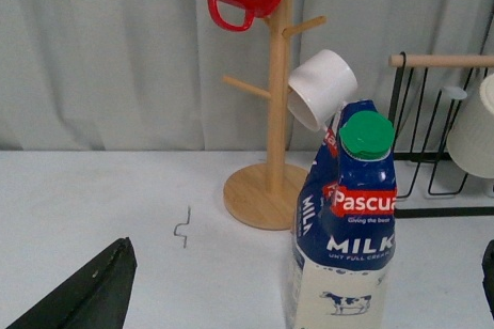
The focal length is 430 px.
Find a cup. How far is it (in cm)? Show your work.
Position in the image: (322, 82)
Edges: (292, 114), (344, 62)
Span in the image = √((344 − 292)² + (114 − 62)²) = 74 px
Actual span ≈ 8.2 cm
Depth = focal length × actual span / span in the image = 430 × 8.2 / 74 = 47.6 cm
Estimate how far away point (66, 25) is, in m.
0.503
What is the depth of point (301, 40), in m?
0.514
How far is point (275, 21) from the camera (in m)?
0.414
